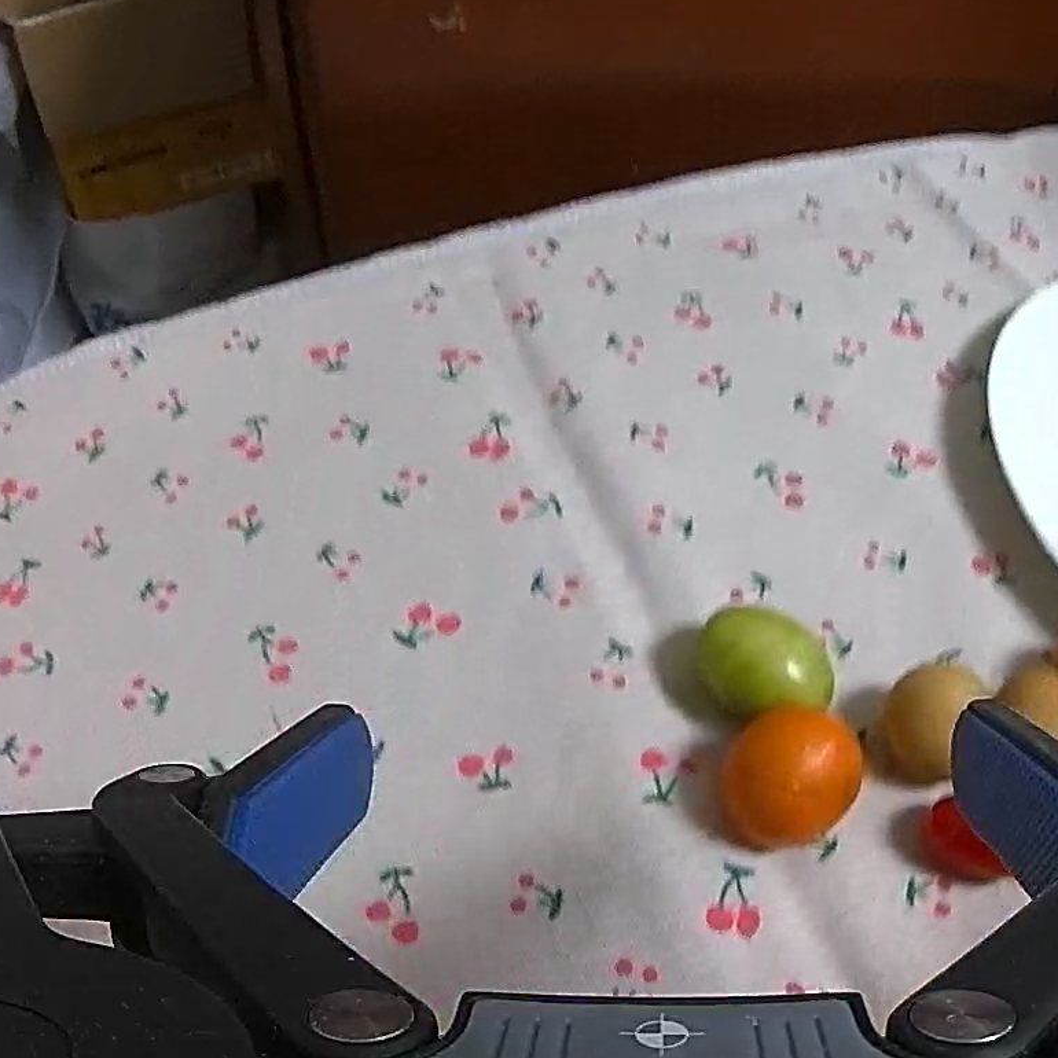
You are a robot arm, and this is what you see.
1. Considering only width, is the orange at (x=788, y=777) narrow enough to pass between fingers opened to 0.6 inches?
No.
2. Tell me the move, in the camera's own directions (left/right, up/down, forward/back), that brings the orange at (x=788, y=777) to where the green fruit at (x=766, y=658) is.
0.1 inches to the left, 0.9 inches up, 0.9 inches forward.
